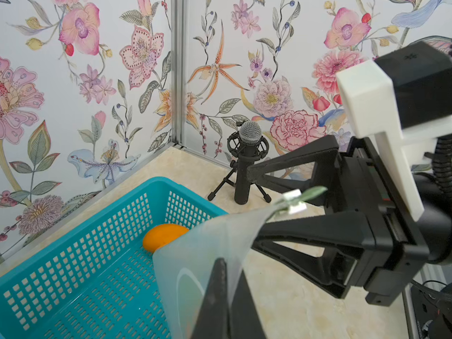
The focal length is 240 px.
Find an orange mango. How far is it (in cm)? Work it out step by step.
Pixel: (164, 235)
Edges: (143, 246), (178, 225)
Apparent size = √((178 - 143)² + (246 - 225)²) = 41 px
Real size ≈ 7.9 cm
Depth = focal length · real size / apparent size = 240 · 7.9 / 41 = 46.2 cm
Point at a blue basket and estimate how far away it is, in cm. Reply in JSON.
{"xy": [56, 261], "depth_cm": 38.2}
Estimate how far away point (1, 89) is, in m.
0.393
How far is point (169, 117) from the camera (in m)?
0.857
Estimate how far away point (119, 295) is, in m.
0.424
